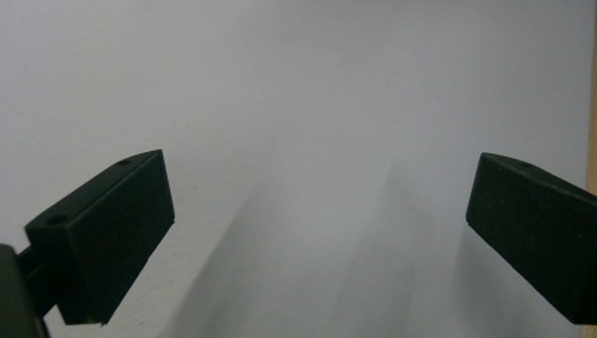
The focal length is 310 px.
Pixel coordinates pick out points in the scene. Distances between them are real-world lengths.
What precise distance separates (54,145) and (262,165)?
0.108m

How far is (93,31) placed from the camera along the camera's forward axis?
20.3 cm

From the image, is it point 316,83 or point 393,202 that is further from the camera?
point 316,83

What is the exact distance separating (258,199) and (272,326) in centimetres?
5.0

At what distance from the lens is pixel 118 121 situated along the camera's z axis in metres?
0.160

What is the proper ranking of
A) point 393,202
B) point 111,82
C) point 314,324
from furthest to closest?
point 111,82
point 393,202
point 314,324

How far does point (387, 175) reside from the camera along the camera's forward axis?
13.5 centimetres

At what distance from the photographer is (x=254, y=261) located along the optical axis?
0.389ft

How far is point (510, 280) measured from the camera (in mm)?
110

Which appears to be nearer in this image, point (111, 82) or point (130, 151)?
point (130, 151)

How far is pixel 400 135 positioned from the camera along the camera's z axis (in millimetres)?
146

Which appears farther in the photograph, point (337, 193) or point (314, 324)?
point (337, 193)

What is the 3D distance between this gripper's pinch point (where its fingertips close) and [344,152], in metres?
0.034

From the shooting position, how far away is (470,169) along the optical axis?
13.5 centimetres

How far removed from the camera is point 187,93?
168 mm

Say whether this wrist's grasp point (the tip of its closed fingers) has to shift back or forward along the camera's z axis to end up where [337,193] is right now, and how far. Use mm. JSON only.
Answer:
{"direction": "forward", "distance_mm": 20}

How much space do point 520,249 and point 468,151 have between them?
78 mm

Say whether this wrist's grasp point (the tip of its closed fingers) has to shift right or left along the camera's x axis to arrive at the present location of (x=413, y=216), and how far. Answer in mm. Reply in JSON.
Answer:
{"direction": "right", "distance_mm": 37}

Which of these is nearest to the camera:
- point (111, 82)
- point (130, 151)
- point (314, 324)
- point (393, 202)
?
point (314, 324)

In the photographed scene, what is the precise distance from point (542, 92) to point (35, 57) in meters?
0.296

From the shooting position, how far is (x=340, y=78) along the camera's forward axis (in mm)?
169

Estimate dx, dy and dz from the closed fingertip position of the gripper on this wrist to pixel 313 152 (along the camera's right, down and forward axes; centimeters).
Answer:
(-0.3, -1.0, 3.2)

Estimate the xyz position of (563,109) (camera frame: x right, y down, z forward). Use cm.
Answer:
(13.1, -3.0, 15.0)

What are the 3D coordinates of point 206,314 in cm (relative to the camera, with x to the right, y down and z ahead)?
(-3.3, 5.2, 10.9)

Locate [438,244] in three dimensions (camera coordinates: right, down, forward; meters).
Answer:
(0.054, 0.029, 0.119)

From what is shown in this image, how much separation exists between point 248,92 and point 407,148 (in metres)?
0.088

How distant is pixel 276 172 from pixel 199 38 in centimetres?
11.3
